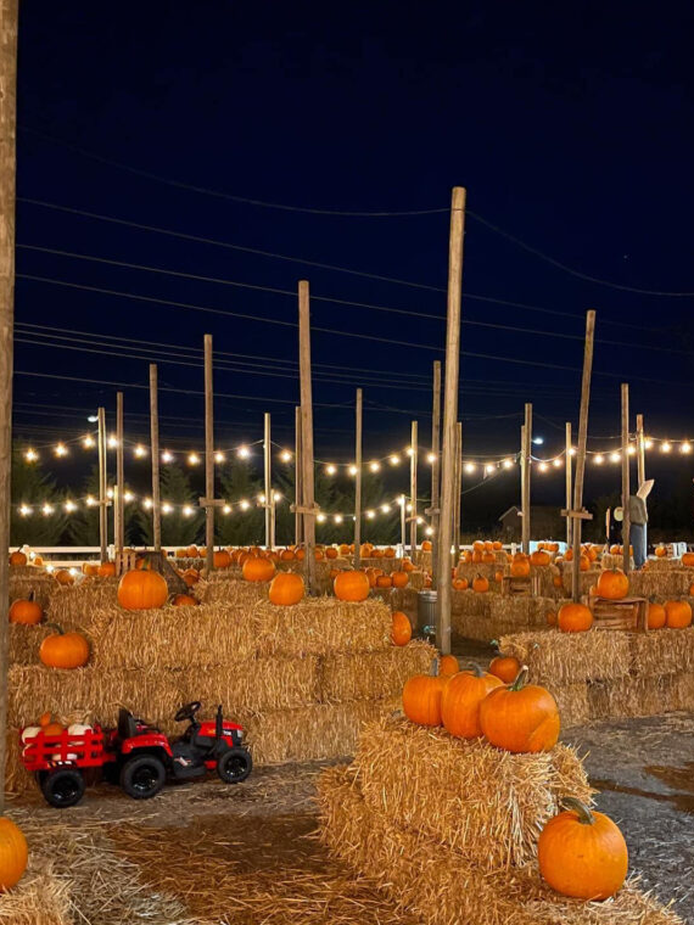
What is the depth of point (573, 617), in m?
8.781
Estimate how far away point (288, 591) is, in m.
7.680
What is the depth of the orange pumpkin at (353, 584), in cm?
853.1
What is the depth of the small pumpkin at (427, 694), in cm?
455.9
